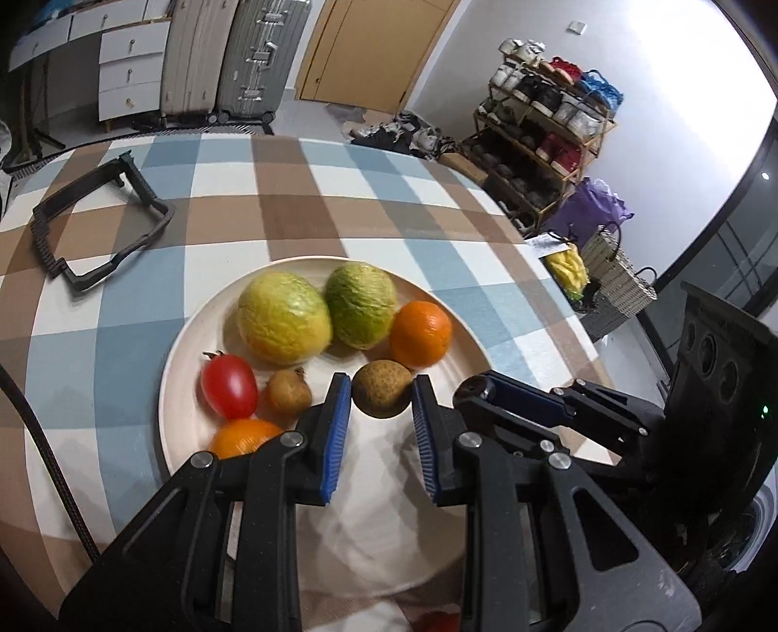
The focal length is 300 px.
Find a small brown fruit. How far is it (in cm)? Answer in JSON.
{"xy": [382, 382], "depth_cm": 12.2}
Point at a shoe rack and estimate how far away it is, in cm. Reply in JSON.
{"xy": [525, 113], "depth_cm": 122.8}
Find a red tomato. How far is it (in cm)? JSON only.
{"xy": [228, 382], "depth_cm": 12.3}
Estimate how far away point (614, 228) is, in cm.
88.5
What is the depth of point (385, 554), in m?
0.116
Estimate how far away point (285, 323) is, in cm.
13.6
